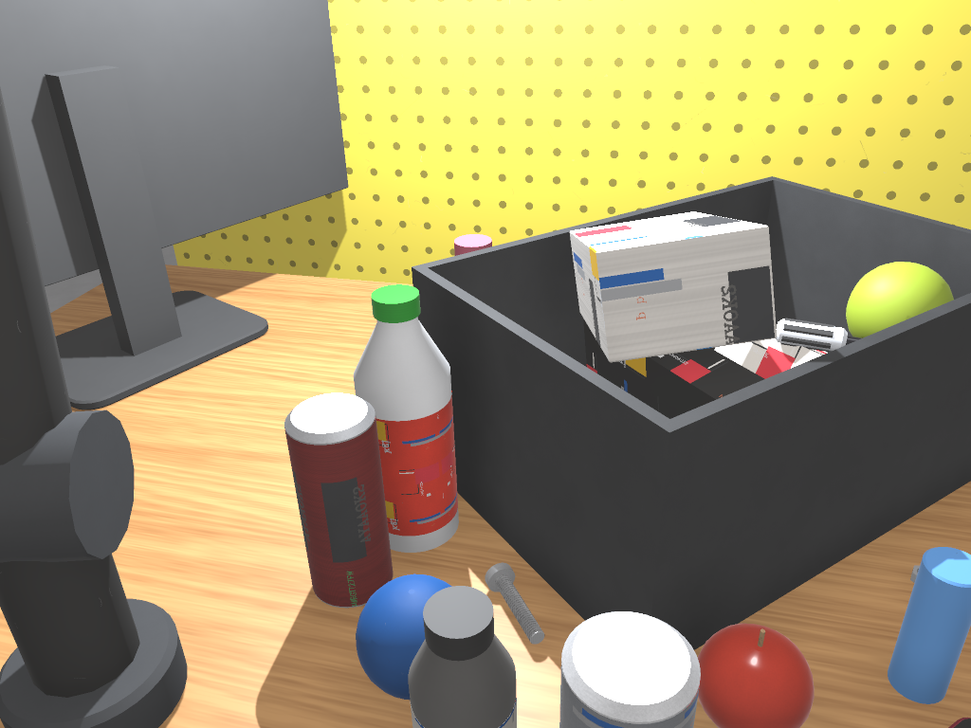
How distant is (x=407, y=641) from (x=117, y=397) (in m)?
0.463

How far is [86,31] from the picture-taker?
0.713m

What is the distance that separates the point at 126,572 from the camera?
1.802 ft

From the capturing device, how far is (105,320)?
2.911ft

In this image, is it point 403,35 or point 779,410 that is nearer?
point 779,410

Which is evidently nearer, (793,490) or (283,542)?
(793,490)

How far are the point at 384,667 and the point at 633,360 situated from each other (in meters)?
0.281

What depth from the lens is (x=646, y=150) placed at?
925 mm

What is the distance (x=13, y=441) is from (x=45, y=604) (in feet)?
0.293

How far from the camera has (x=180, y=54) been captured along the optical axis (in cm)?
78.7

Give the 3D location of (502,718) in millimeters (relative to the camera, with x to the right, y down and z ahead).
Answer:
(7, 154, 348)

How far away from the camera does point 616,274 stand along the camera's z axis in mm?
453

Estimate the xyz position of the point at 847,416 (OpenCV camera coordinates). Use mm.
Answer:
(210, 31, 465)

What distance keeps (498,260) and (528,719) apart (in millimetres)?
318

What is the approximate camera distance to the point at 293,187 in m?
0.940

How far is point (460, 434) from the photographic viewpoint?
581mm

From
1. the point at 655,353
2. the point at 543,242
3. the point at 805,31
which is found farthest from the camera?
the point at 805,31
